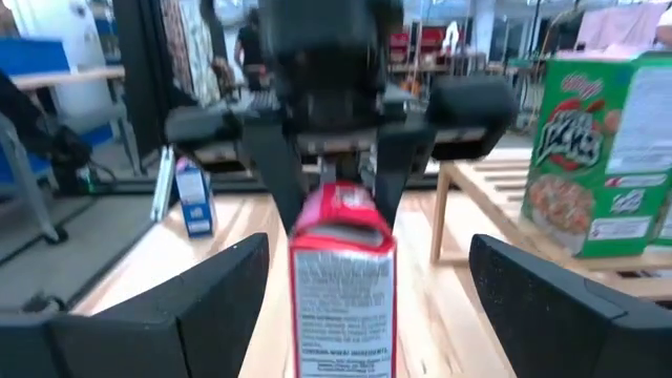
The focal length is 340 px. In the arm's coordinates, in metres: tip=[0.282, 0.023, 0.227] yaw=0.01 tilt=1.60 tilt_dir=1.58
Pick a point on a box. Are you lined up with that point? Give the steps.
Box: pixel (341, 284)
Where the gripper would land if it went straight down: (372, 249)
Error right in the picture ~ -0.010 m
Error up in the picture ~ -0.012 m
Picture right, in the arm's axes = (cos(yaw), sin(yaw)) = (cos(0.01), sin(0.01)) = (1.000, 0.010)
Picture up, in the arm's axes = (-sin(yaw), cos(yaw)) = (-0.010, 1.000)
Move = error right * picture right + error up * picture up = -0.010 * (1.000, 0.010) + (-0.012) * (-0.010, 1.000) = (-0.010, -0.012) m
Goal = tip + move = (0.282, 0.023) + (-0.010, -0.012) = (0.272, 0.011) m
Distance to move = sqrt((-0.010)**2 + (-0.012)**2) = 0.016 m
Lined up (within 0.02 m)? 0.016 < 0.02, so yes
